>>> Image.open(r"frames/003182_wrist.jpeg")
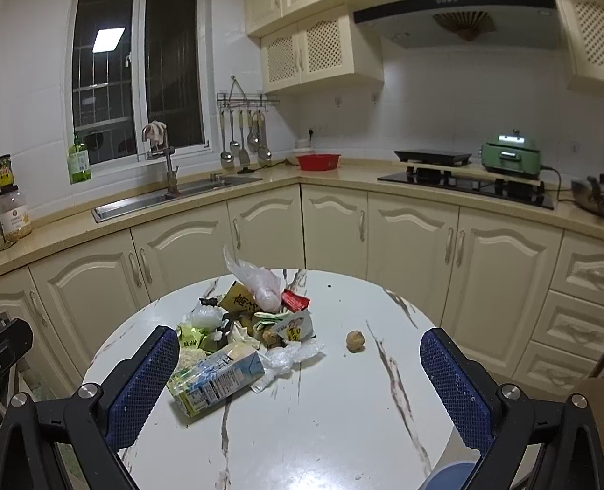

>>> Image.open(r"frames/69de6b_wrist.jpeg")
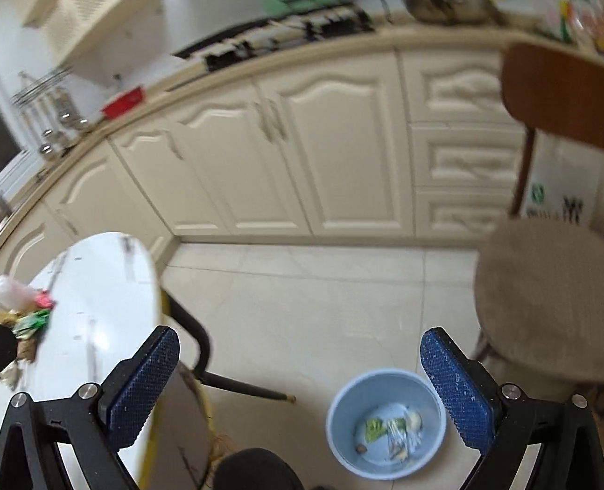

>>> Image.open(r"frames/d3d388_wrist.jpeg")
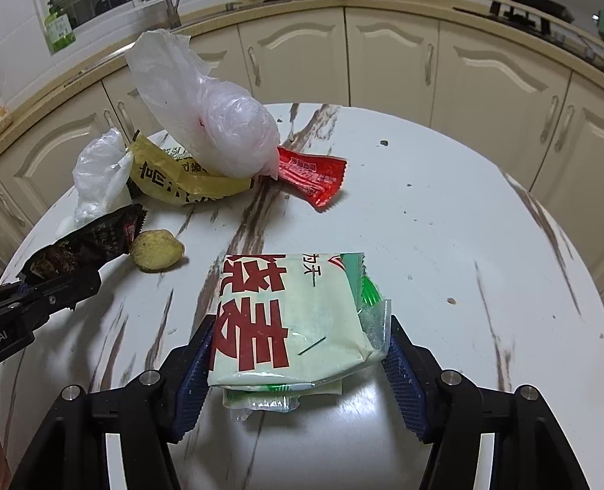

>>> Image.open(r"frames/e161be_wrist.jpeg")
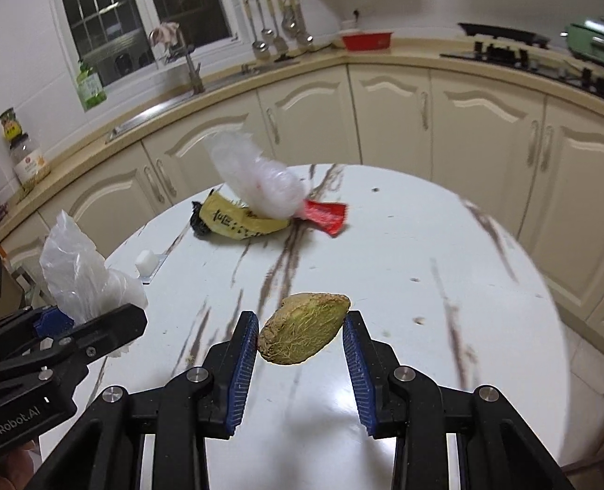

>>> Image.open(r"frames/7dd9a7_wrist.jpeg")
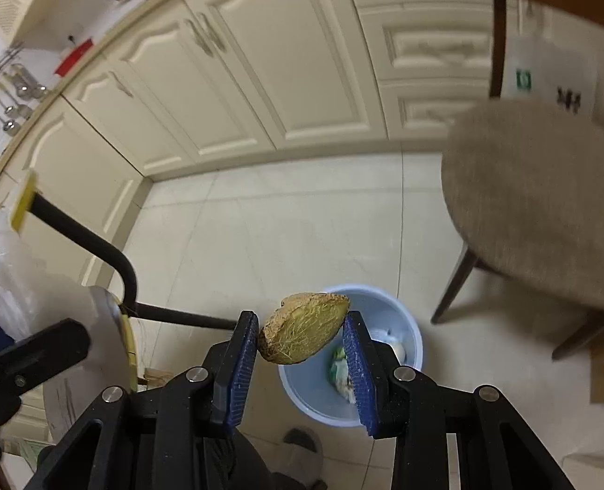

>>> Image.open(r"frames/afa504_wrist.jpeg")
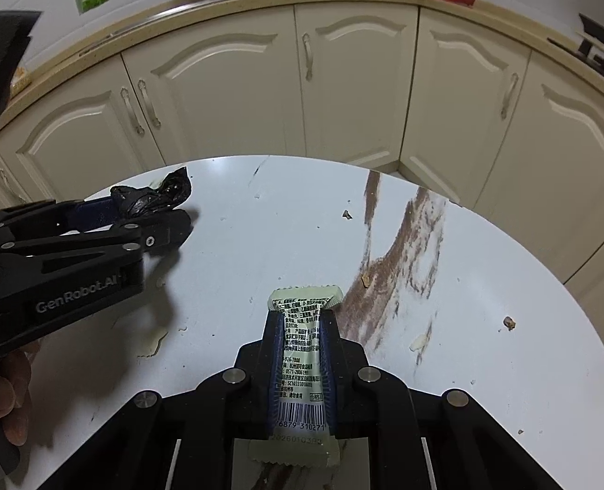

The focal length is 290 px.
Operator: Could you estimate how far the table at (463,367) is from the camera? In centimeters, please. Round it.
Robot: 11cm
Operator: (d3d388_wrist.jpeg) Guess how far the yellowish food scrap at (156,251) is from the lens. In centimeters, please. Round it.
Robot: 17cm
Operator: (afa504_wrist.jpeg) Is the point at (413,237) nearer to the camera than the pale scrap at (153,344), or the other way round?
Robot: the pale scrap at (153,344)
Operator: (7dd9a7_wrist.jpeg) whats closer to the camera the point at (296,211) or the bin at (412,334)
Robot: the bin at (412,334)
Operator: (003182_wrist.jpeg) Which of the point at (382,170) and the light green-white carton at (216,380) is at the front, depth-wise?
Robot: the light green-white carton at (216,380)
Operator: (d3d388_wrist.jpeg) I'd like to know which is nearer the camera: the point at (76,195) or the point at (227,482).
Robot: the point at (227,482)
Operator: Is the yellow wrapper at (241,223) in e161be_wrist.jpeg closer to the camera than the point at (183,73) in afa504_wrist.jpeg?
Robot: yes
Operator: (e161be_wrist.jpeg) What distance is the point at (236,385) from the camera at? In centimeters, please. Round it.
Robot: 8cm
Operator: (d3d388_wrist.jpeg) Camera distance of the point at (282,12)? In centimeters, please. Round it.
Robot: 72cm
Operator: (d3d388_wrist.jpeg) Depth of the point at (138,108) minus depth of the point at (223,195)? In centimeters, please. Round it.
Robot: 48cm
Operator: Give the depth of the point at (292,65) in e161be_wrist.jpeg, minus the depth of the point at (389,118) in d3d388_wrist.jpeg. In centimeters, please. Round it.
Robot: 71cm
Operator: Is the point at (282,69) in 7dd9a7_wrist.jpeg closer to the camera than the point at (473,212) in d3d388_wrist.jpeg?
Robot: no
